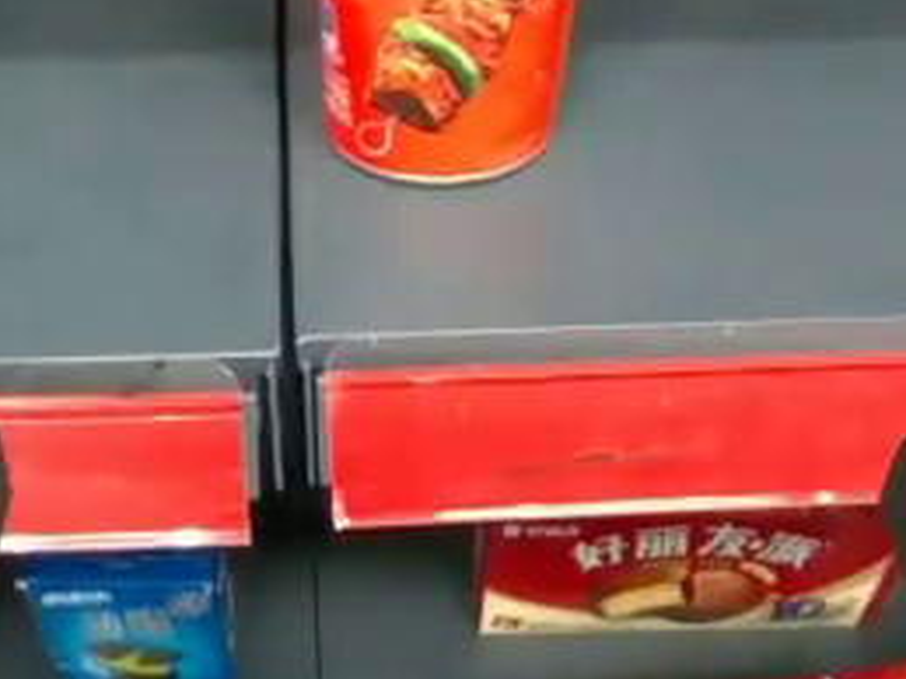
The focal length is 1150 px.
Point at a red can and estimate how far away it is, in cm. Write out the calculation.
Position in the image: (435, 15)
Edges: (323, 29), (571, 29)
Apparent size = 571 − 323 = 248 px
True size ≈ 7.3 cm
Distance = focal length × true size ÷ apparent size = 1150 × 7.3 ÷ 248 = 33.9 cm
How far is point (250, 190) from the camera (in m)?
0.34
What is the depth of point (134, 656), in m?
0.52
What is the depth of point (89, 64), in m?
0.37
